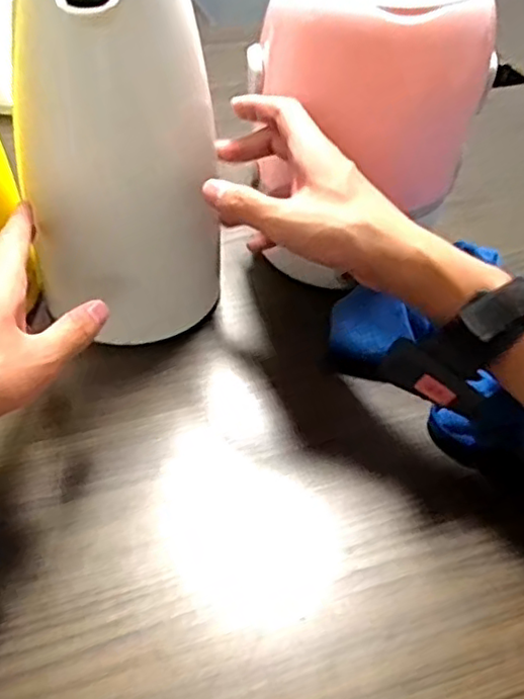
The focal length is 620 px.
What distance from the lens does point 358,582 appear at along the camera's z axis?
1.225ft

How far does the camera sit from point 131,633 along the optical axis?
1.130ft

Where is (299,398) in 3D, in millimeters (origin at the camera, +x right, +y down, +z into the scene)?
(37, 51, 633)

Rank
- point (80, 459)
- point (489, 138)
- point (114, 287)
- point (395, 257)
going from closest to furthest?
point (395, 257)
point (80, 459)
point (114, 287)
point (489, 138)

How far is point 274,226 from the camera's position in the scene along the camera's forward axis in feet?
1.301

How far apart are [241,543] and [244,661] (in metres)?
0.075

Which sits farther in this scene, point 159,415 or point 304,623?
point 159,415

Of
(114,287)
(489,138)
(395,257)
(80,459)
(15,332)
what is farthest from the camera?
(489,138)

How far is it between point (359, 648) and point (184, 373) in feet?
0.798

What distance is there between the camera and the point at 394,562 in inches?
15.14

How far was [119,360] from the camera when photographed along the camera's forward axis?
19.61 inches

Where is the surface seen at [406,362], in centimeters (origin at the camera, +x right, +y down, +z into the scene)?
(9.1, 1.0, 40.8)

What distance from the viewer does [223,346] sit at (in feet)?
1.689

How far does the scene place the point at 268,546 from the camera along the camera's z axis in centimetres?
38.8

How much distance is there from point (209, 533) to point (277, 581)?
54mm

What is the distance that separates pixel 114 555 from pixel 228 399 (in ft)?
0.492

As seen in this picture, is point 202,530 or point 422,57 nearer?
point 202,530

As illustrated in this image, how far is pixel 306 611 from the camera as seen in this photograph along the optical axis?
0.358 metres

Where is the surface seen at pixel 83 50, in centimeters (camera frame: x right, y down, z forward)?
(-10.4, -17.0, 37.8)

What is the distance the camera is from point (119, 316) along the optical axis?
48.4 centimetres

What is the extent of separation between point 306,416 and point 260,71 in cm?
31.0

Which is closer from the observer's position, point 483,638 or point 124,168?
point 483,638

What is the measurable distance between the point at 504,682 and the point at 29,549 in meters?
0.292
